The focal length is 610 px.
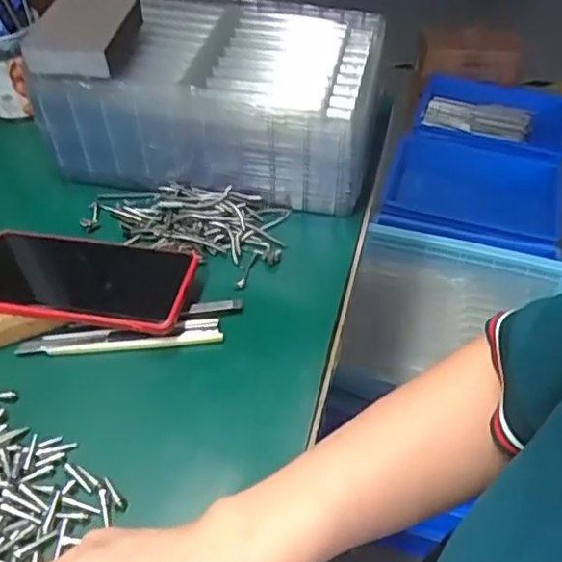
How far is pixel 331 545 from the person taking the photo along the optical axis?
295 millimetres

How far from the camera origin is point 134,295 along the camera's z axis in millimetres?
793

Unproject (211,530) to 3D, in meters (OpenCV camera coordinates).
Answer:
(-0.033, 0.120, 0.291)

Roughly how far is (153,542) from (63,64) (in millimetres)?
356

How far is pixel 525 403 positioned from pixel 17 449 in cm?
29.5

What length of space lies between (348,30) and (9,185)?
0.39m

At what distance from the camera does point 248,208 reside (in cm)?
52.4

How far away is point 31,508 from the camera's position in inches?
13.71

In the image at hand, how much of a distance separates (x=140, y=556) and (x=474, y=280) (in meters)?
0.67

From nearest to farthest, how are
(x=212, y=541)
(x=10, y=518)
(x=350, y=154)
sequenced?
(x=212, y=541), (x=10, y=518), (x=350, y=154)

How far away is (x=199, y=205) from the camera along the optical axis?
1.694 feet

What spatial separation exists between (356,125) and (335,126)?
0.02 meters

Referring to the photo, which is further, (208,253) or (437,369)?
(208,253)

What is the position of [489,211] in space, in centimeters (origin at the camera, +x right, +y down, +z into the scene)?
(53.5, -17.9, 157.7)

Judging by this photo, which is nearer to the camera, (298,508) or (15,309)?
(298,508)

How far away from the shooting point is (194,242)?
49.8 cm

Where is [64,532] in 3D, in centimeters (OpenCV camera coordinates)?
(-12.1, 14.0, 34.0)

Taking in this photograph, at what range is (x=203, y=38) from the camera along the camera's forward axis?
52.7 cm

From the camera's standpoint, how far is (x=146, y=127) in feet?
1.63

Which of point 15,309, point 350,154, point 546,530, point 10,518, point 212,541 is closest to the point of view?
point 546,530

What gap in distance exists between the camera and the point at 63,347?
0.43 m

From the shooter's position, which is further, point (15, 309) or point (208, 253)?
point (208, 253)

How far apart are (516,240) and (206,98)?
3.219 feet
